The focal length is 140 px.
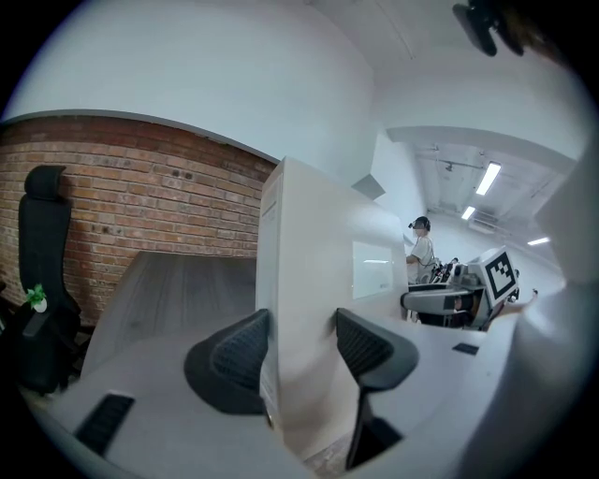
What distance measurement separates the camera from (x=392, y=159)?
113.3cm

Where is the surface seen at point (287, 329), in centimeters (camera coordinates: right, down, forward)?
(-0.8, 5.6, 8.0)

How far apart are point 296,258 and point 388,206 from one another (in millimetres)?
2167

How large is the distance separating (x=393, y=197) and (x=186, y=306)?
2.454 metres

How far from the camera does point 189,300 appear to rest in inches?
16.44

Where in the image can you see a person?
(420, 248)

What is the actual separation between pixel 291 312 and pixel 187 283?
64.2 centimetres

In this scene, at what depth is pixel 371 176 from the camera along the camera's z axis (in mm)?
985

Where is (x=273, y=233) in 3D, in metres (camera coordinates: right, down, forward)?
(-0.018, -0.005, 0.094)

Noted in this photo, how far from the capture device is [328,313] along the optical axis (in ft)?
0.311

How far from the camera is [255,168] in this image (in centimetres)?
80.7

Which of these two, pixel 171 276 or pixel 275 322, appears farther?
pixel 171 276

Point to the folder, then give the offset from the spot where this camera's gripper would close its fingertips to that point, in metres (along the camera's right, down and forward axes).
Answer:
(313, 270), offset (0.001, -0.033, -0.015)

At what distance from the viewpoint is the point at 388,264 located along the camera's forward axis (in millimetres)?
134

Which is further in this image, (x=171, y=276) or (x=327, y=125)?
(x=327, y=125)

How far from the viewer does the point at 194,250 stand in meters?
0.729

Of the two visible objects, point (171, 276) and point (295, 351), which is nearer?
point (295, 351)

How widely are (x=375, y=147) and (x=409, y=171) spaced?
6.190 feet

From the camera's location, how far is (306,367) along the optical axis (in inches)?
3.10
